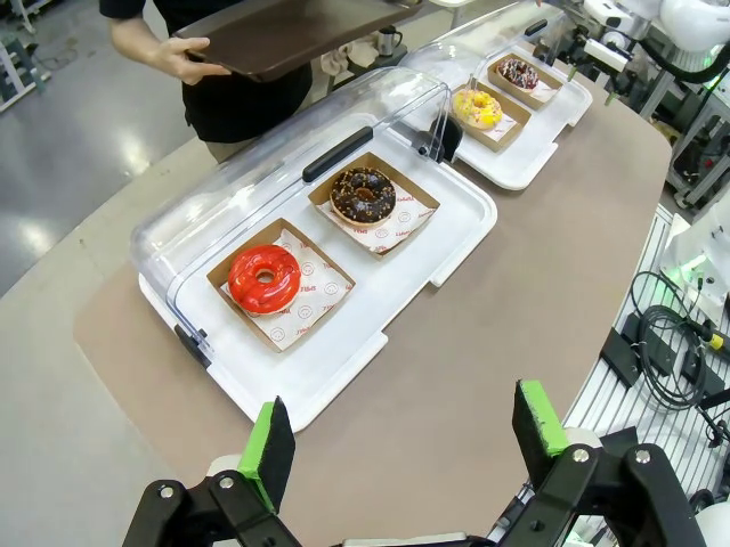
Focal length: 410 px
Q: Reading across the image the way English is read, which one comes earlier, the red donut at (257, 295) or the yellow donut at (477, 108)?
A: the red donut
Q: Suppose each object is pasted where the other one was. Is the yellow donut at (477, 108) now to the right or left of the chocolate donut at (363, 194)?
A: left
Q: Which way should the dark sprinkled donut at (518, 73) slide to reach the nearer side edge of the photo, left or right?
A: right
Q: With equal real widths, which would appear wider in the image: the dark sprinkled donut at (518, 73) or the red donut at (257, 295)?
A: the red donut
